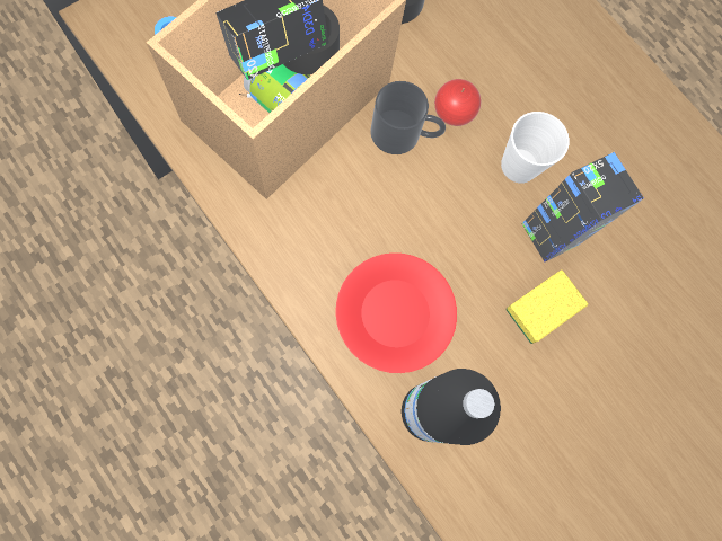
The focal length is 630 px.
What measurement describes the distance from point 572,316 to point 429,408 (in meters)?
0.37

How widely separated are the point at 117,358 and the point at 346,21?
110.1 cm

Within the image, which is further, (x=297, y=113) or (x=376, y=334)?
(x=376, y=334)

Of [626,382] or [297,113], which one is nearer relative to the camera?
[297,113]

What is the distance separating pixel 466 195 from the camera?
105.2cm

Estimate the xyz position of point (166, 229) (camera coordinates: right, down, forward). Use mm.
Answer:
(-546, -115, 1765)

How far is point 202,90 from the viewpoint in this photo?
82.7cm

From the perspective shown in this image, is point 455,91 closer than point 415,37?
Yes

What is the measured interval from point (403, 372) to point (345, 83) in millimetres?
441

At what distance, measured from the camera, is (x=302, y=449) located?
1.64 metres

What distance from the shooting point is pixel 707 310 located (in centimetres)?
103.0

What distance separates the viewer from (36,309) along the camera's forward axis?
5.537 feet

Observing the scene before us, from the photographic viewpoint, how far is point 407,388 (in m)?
0.97

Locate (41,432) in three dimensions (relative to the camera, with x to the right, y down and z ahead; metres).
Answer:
(-0.819, 0.414, 1.612)

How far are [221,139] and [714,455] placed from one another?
0.90 m

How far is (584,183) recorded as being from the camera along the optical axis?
2.736ft

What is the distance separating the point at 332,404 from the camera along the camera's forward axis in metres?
1.68
